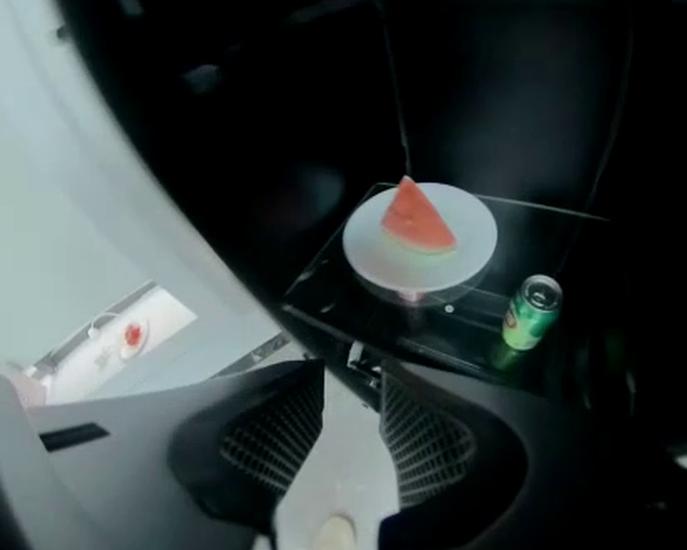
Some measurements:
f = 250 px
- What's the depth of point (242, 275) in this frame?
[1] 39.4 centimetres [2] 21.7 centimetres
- 2
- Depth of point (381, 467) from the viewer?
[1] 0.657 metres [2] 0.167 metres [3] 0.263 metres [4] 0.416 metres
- 1
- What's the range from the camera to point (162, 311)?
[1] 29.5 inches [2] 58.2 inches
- 1
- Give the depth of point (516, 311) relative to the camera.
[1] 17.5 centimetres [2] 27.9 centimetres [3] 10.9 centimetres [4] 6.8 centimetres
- 2
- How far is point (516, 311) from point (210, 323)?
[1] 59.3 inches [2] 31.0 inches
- 2
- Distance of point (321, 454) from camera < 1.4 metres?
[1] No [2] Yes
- 2
